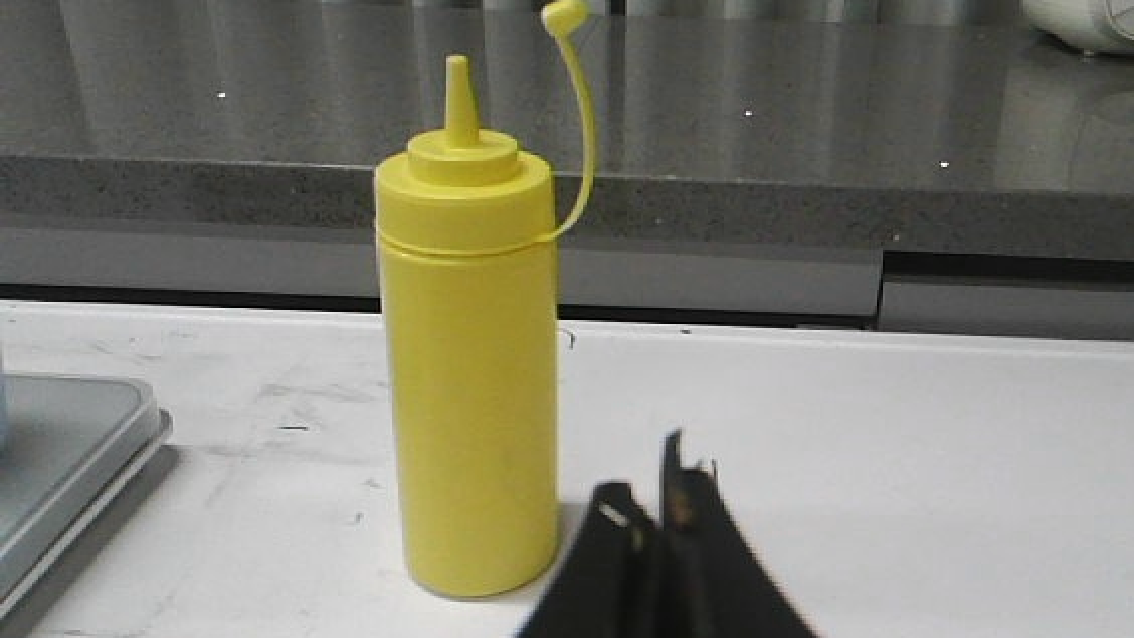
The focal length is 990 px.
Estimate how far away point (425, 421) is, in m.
0.353
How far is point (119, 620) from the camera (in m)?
0.367
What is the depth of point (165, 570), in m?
0.392
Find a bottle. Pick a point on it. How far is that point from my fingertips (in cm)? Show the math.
Where the fingertips would meet: at (662, 554), depth ≈ 11.7 cm
Bottle: at (467, 234), depth ≈ 32.0 cm
Forward = object depth - fingertip depth = 32.0 - 11.7 = 20.3 cm
Right of the fingertips ≈ -5.8 cm
Down from the fingertips ≈ -4.8 cm
Straight-line distance = sqrt(forward^2 + right^2 + down^2) = sqrt(20.3^2 + (-5.8)^2 + (-4.8)^2) = 21.7 cm
